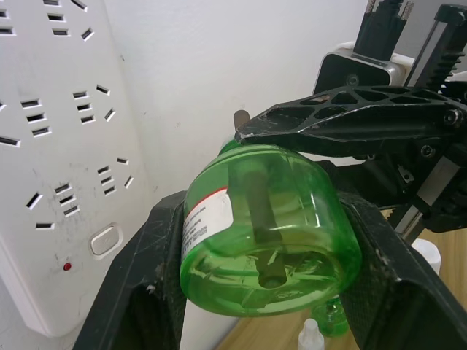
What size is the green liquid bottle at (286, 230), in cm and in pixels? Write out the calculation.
Physical size ~ 3.9 cm
Edges: (183, 230), (352, 230)
Apparent size = 352 - 183 = 169 px
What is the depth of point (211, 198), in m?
0.07
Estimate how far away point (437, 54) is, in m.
0.11
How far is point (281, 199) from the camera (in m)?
0.06
